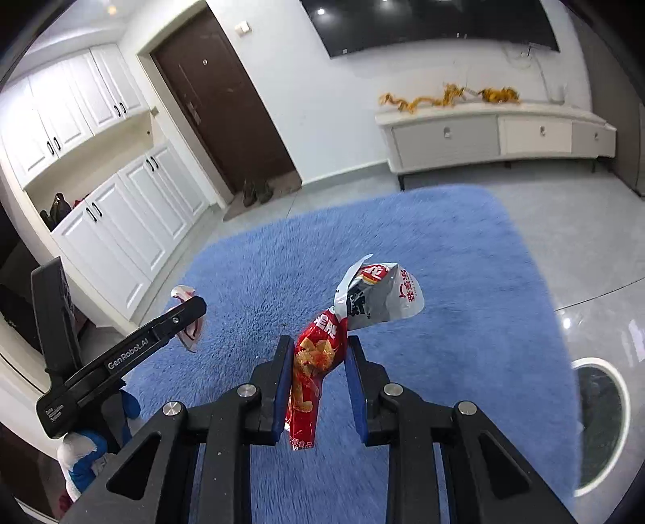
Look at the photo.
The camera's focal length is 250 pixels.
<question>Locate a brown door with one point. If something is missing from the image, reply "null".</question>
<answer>(226,97)</answer>
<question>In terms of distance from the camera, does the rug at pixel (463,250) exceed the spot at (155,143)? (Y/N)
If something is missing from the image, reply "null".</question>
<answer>N.</answer>
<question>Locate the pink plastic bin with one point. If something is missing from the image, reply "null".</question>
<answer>null</answer>
